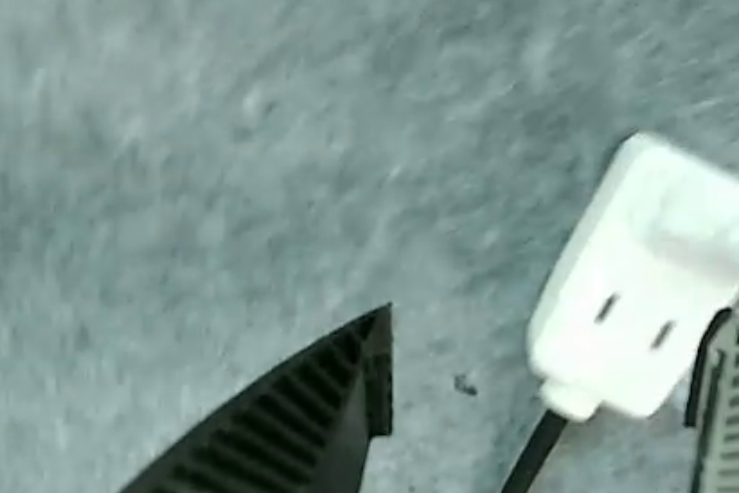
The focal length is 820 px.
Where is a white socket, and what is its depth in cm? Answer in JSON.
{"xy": [653, 286], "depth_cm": 15.0}
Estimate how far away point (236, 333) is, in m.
0.179
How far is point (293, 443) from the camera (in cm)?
10.0
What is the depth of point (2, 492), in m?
0.196
